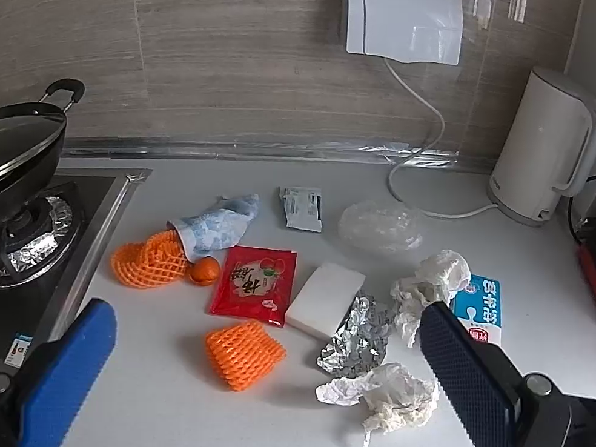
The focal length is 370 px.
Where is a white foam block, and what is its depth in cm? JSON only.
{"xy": [324, 303], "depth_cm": 41.8}
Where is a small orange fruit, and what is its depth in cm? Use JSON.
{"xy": [205, 270], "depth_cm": 45.2}
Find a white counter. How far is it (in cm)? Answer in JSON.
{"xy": [182, 429], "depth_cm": 31.5}
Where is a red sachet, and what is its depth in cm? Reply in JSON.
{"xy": [255, 285], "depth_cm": 45.1}
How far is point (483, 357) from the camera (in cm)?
7.6
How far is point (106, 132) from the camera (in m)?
0.677
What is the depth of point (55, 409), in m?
0.068
